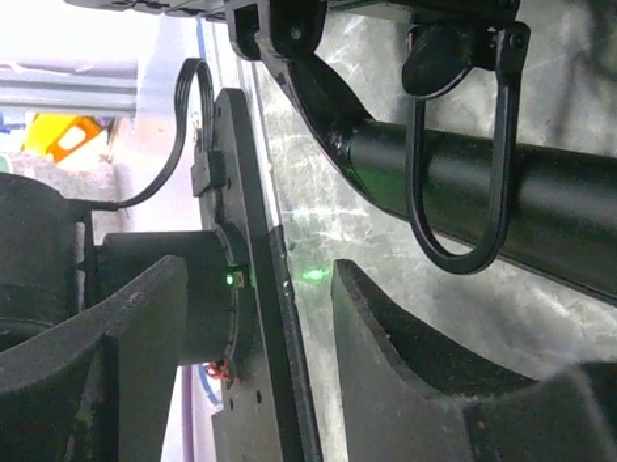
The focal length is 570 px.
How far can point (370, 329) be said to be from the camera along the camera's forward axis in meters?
0.10

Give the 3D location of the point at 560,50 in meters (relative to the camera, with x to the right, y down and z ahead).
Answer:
(0.052, -0.037, 0.118)

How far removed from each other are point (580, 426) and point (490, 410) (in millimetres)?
10

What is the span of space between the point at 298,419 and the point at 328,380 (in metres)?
0.03

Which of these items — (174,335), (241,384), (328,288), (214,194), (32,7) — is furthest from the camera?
(32,7)

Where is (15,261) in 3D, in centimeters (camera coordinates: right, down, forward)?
(-10.5, 1.1, 19.7)

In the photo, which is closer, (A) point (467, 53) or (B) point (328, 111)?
(A) point (467, 53)

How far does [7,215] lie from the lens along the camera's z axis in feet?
0.67

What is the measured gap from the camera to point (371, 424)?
8.6 cm

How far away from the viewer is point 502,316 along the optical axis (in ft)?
0.45

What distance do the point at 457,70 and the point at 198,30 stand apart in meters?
0.29

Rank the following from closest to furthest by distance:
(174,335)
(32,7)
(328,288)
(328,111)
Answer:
(174,335), (328,111), (328,288), (32,7)

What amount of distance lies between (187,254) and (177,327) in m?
0.12

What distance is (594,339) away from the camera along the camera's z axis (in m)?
0.11

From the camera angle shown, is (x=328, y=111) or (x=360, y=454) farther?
(x=328, y=111)

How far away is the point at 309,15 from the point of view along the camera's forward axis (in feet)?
0.43

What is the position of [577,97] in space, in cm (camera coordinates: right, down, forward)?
(5.3, -2.7, 11.5)

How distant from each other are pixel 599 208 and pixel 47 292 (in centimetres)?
17.8

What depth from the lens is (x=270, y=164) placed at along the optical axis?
0.848ft

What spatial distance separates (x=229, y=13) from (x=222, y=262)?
0.12 meters

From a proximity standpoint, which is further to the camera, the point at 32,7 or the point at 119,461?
the point at 32,7

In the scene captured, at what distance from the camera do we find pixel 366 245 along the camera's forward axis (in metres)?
0.19

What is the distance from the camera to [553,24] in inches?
4.66
